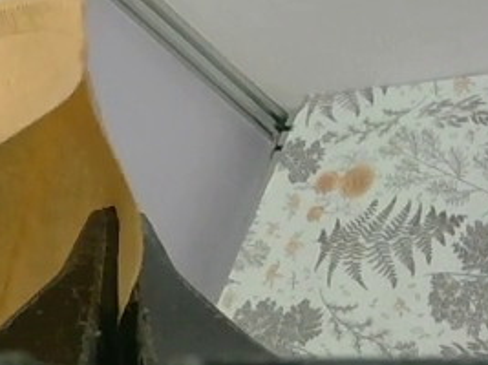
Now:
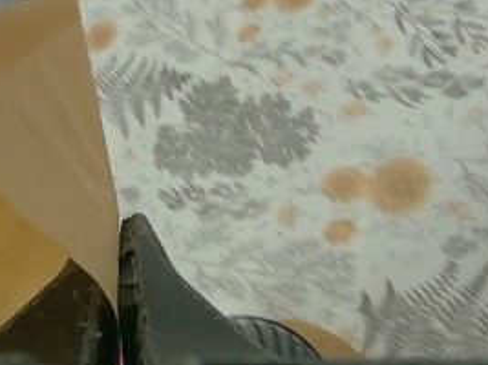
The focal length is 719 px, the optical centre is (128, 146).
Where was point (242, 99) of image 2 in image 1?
out of view
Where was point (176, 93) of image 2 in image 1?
[448, 237]
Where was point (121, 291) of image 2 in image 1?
on the gripper
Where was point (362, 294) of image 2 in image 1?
out of view
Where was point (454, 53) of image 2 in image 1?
out of view
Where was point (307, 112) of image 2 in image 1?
out of view
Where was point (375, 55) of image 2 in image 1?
out of view
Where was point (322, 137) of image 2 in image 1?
out of view
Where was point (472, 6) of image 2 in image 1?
out of view
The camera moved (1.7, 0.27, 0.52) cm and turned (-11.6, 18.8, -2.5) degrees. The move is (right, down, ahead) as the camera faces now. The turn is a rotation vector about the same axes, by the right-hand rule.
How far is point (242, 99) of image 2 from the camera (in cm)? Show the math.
Same point in image 1: out of view, so can't triangulate
Depth ≈ 64.3 cm
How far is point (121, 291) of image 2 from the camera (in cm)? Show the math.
Same point in image 1: it moves with the camera, so can't triangulate
Depth ≈ 10.2 cm
